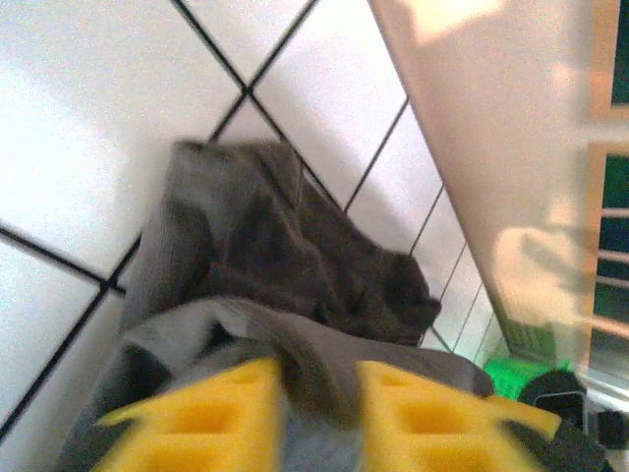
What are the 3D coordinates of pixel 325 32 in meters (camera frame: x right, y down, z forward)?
(0.007, -0.106, 0.200)

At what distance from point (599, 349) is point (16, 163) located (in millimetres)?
690

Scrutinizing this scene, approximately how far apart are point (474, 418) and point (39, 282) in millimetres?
137

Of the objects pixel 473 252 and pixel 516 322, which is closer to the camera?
pixel 473 252

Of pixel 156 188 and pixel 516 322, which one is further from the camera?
pixel 516 322

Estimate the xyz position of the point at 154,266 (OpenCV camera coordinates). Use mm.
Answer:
(-60, 11, 147)

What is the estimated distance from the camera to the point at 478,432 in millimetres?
62

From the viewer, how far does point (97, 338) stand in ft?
0.487

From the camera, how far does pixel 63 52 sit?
12.1 centimetres

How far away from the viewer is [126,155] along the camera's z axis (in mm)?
142

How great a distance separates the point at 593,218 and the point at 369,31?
24.6cm

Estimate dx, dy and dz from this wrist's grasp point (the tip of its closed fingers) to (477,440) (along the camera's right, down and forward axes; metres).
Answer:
(0.024, -0.003, -0.034)

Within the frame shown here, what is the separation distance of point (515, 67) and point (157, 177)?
0.213 metres

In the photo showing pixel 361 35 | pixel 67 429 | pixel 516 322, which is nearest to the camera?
pixel 67 429

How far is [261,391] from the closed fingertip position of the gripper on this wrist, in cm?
2.3

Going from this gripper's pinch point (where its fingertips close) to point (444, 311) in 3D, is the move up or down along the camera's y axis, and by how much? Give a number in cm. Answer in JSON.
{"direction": "down", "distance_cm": 4.3}

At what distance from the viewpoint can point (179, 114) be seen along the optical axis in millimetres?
153

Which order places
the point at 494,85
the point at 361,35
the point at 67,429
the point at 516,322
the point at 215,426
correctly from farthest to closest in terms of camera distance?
the point at 516,322
the point at 494,85
the point at 361,35
the point at 67,429
the point at 215,426

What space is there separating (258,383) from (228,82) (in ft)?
0.435

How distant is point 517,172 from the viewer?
0.309 meters

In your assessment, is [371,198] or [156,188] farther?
[371,198]

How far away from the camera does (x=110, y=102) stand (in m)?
0.134

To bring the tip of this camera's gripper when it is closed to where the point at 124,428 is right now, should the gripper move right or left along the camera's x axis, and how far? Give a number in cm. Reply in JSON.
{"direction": "left", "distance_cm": 3.1}

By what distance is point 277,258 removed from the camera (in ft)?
0.617

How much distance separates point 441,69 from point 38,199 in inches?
9.28

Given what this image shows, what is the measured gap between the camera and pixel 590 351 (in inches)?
22.57

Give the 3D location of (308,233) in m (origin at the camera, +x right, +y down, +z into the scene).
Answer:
(-0.002, -0.003, 0.209)
